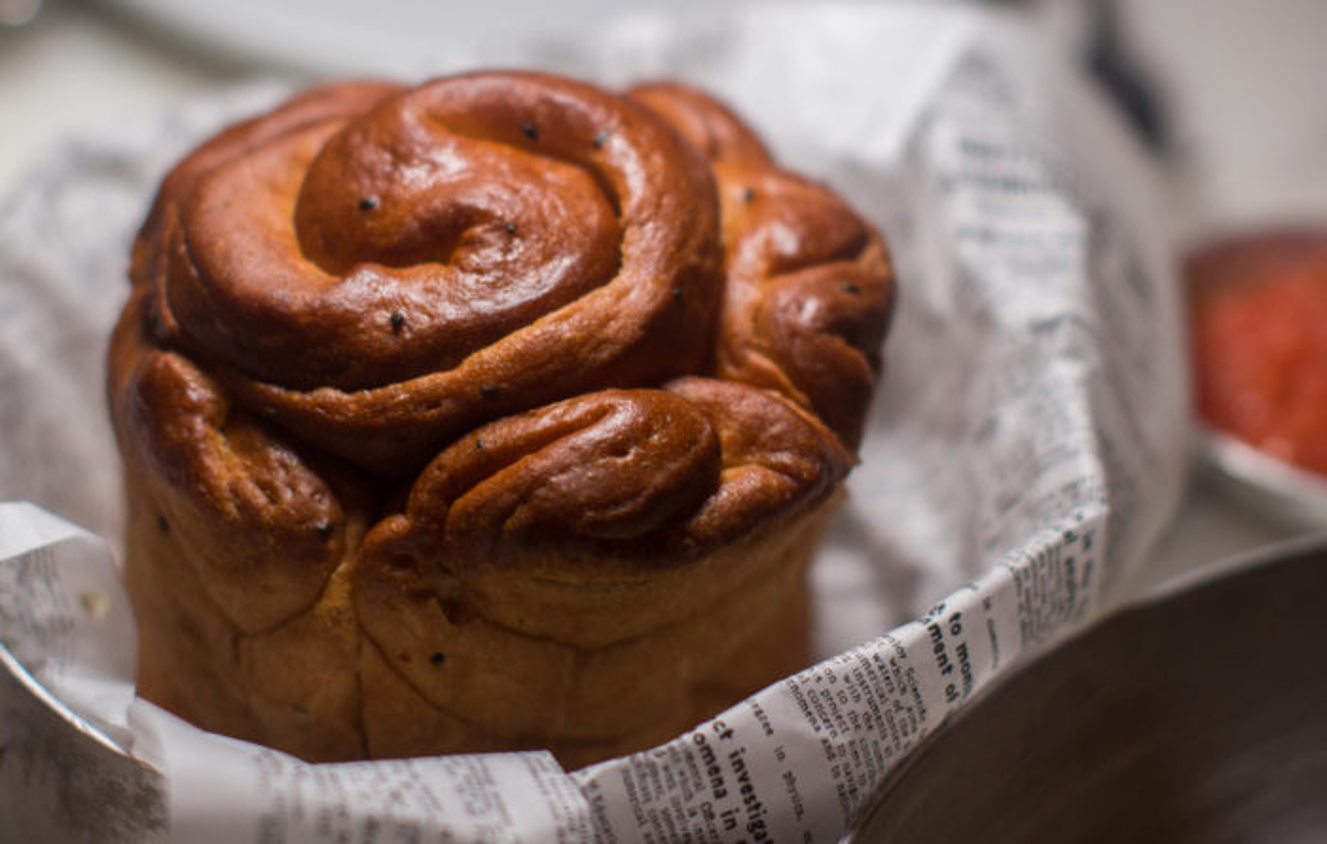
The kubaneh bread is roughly 15 centimetres across.
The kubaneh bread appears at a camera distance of 38 centimetres.
